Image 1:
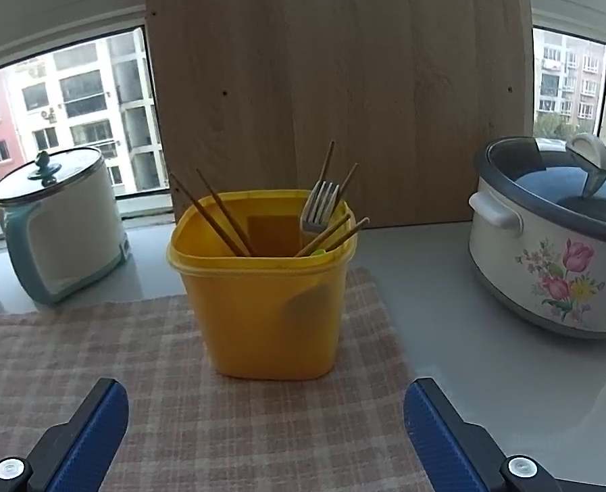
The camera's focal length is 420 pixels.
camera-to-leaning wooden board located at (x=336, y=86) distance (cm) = 51.8
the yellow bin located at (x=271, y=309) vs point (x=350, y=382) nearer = yellow bin located at (x=271, y=309)
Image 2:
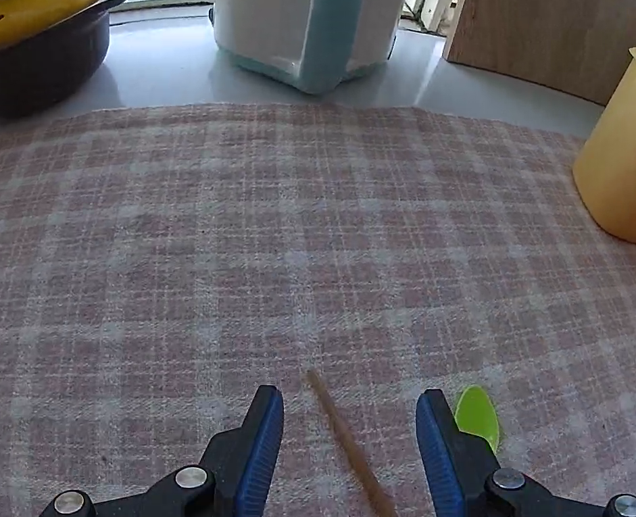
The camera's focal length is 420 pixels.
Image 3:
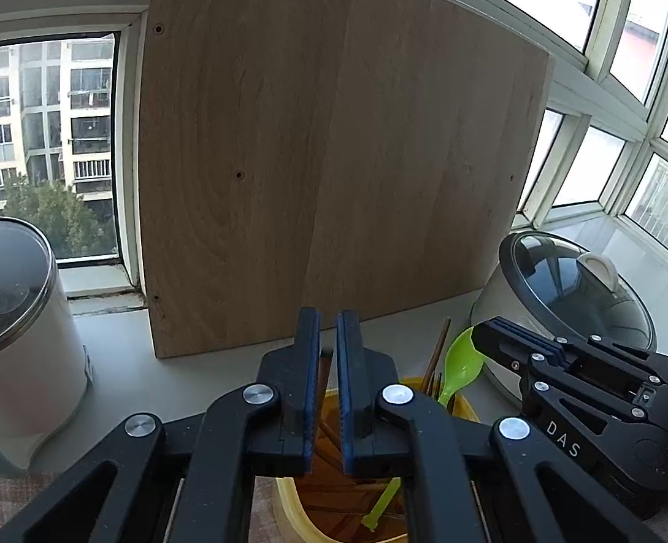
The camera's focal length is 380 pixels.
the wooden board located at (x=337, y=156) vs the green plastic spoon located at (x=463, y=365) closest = green plastic spoon
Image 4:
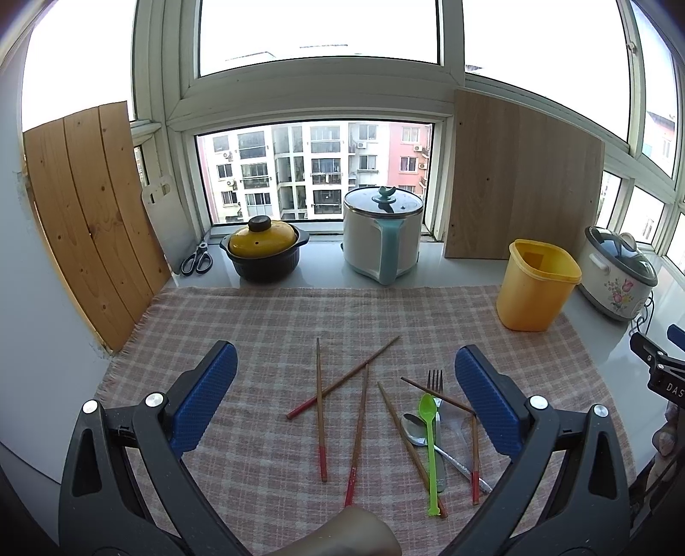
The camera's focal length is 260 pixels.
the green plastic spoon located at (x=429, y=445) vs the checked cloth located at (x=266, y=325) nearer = green plastic spoon
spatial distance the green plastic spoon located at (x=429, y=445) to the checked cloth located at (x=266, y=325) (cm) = 32.8
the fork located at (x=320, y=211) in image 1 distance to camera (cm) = 34.9
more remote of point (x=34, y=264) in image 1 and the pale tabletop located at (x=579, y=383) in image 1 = point (x=34, y=264) in image 1
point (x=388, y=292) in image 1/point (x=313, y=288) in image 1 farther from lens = point (x=388, y=292) in image 1
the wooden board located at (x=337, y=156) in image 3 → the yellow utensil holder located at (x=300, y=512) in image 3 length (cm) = 30.5
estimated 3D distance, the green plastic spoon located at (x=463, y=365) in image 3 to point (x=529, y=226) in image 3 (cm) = 80.6
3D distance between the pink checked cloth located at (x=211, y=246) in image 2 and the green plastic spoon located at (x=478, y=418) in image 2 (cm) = 16.5
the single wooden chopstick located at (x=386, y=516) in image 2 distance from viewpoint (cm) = 15.3
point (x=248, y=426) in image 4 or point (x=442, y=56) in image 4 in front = point (x=248, y=426) in image 4
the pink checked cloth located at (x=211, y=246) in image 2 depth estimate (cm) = 22.3
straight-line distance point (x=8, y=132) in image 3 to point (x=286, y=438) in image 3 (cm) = 43.1
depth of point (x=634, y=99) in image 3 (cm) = 83.1
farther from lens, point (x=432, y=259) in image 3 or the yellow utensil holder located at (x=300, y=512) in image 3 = point (x=432, y=259) in image 3
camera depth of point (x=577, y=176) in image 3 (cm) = 104.1
